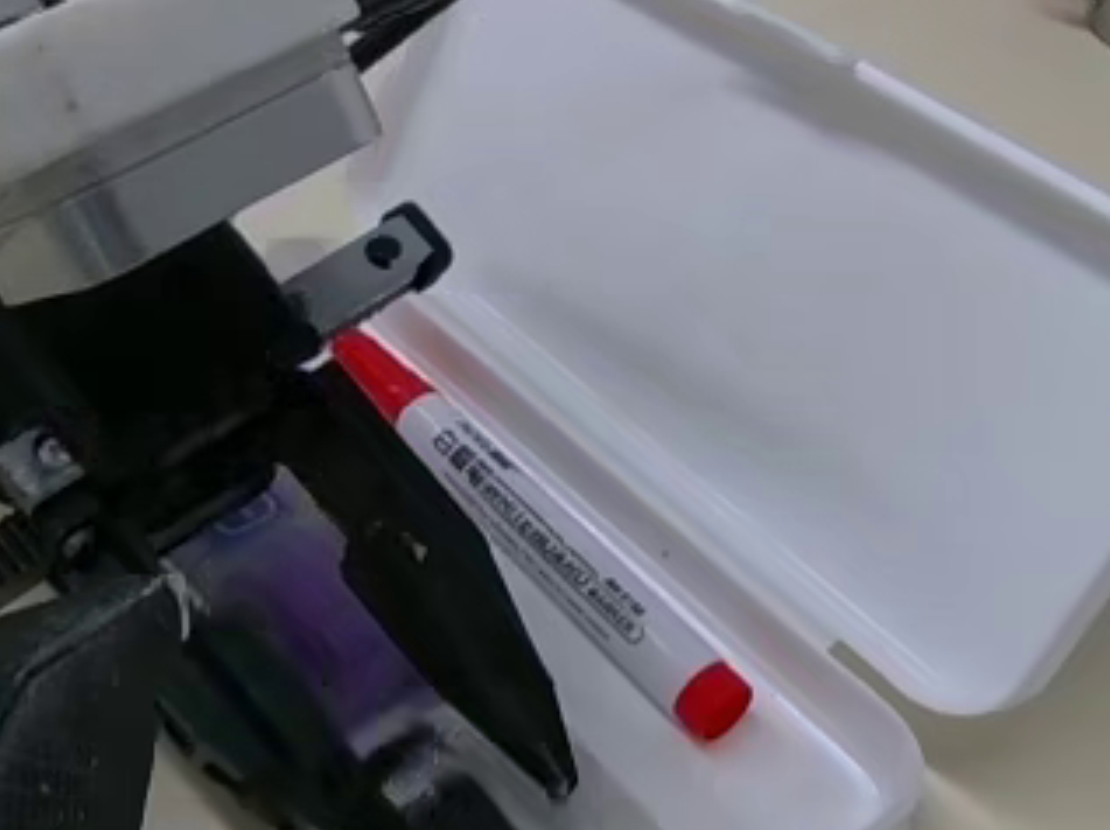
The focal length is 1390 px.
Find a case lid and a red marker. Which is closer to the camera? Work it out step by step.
Case lid: pixel (915, 376), depth ~ 24.6 cm
Red marker: pixel (526, 516), depth ~ 27.4 cm
Depths: 24.6 < 27.4
Answer: case lid
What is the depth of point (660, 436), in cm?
28.3
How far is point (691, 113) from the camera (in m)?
0.276
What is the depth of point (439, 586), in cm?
20.5
